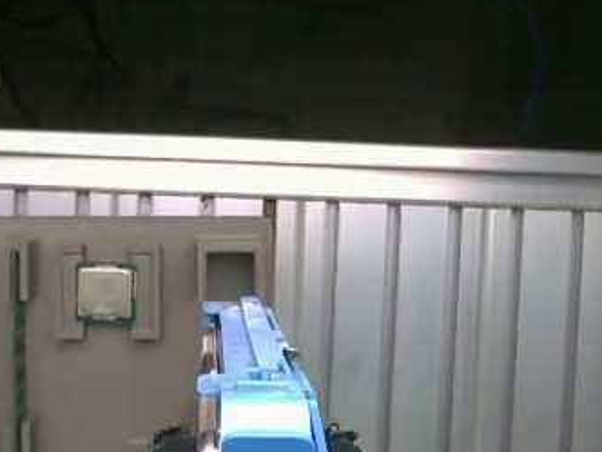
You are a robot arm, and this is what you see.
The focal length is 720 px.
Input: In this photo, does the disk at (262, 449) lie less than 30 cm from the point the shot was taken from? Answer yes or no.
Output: Yes
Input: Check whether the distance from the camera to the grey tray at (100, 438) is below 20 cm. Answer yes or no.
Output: No
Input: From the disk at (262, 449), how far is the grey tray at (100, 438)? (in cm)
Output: Around 34 cm
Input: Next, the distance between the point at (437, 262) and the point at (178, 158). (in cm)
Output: Around 18 cm
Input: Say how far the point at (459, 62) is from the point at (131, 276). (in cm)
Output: Around 101 cm
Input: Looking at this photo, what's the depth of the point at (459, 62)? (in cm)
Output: Around 131 cm
